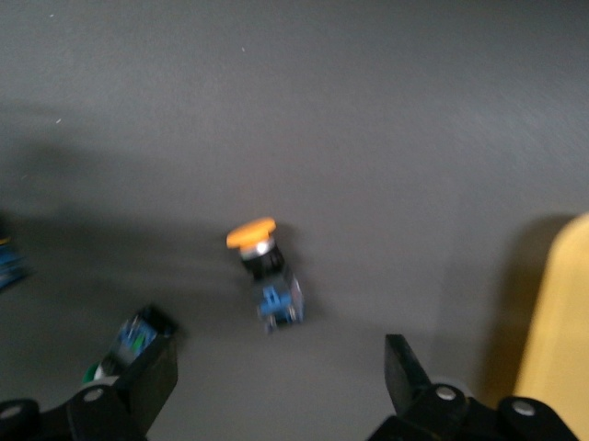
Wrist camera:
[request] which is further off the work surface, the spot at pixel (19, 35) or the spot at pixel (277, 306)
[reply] spot at pixel (277, 306)
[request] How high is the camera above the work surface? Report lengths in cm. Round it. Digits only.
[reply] 28
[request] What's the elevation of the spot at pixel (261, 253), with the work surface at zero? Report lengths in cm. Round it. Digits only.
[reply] 3
